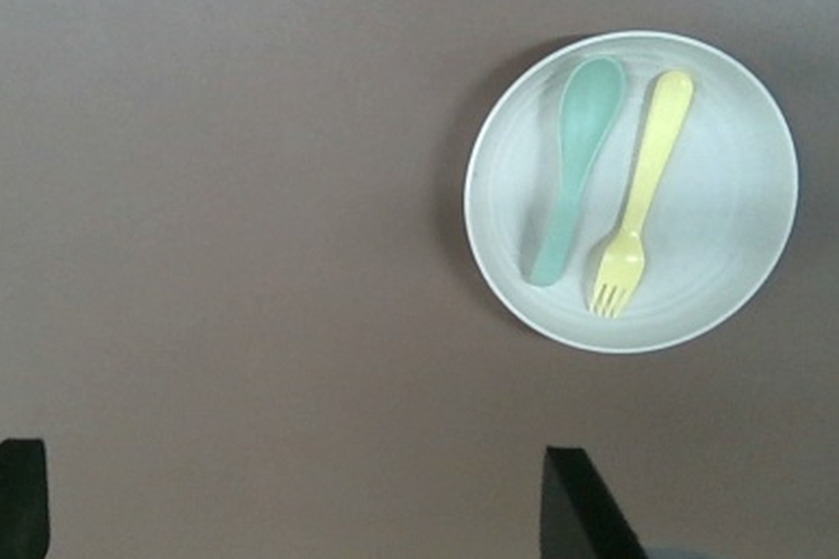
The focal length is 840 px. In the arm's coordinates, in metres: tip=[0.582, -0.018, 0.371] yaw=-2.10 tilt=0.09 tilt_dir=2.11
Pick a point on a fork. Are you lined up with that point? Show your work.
Fork: at (625, 258)
Going straight down, the gripper lands at: (357, 179)
Offset right in the picture ≈ 0.166 m
Offset up in the picture ≈ -0.051 m
Picture right, in the arm's axes = (cos(yaw), sin(yaw)) = (cos(-2.10), sin(-2.10)) = (-0.505, -0.863)
Picture up, in the arm's axes = (-sin(yaw), cos(yaw)) = (0.863, -0.505)
Move = offset right × picture right + offset up × picture up = 0.166 × (-0.505, -0.863) + (-0.051) × (0.863, -0.505) = (-0.128, -0.118) m
New position = tip + move = (0.582, -0.018) + (-0.128, -0.118) = (0.454, -0.136) m
Length of the move = √((-0.128)² + (-0.118)²) = 0.174 m
Lined up (within 0.02 m)? 0.174 ≥ 0.02, so no
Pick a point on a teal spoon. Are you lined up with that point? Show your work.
Teal spoon: at (595, 89)
Going straight down, the gripper lands at: (357, 179)
Offset right in the picture ≈ 0.143 m
Offset up in the picture ≈ 0.054 m
Picture right, in the arm's axes = (cos(yaw), sin(yaw)) = (cos(-2.10), sin(-2.10)) = (-0.505, -0.863)
Picture up, in the arm's axes = (-sin(yaw), cos(yaw)) = (0.863, -0.505)
Move = offset right × picture right + offset up × picture up = 0.143 × (-0.505, -0.863) + 0.054 × (0.863, -0.505) = (-0.026, -0.151) m
New position = tip + move = (0.582, -0.018) + (-0.026, -0.151) = (0.556, -0.169) m
Length of the move = √((-0.026)² + (-0.151)²) = 0.153 m
Lined up (within 0.02 m)? 0.153 ≥ 0.02, so no
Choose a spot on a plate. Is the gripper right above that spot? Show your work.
Plate: at (720, 219)
Going straight down, the gripper lands at: (357, 179)
Offset right in the picture ≈ 0.227 m
Offset up in the picture ≈ -0.030 m
Picture right, in the arm's axes = (cos(yaw), sin(yaw)) = (cos(-2.10), sin(-2.10)) = (-0.505, -0.863)
Picture up, in the arm's axes = (-sin(yaw), cos(yaw)) = (0.863, -0.505)
Move = offset right × picture right + offset up × picture up = 0.227 × (-0.505, -0.863) + (-0.030) × (0.863, -0.505) = (-0.141, -0.181) m
New position = tip + move = (0.582, -0.018) + (-0.141, -0.181) = (0.441, -0.199) m
Length of the move = √((-0.141)² + (-0.181)²) = 0.229 m
Lined up (within 0.02 m)? 0.229 ≥ 0.02, so no
